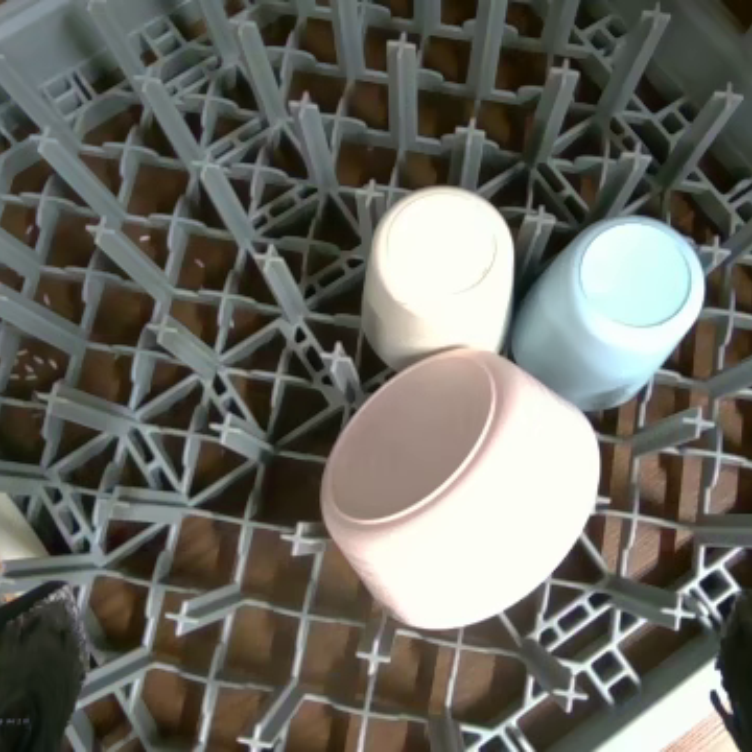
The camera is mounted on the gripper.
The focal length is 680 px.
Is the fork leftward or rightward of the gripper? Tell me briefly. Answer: Left!
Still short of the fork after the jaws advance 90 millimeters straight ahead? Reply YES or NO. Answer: YES
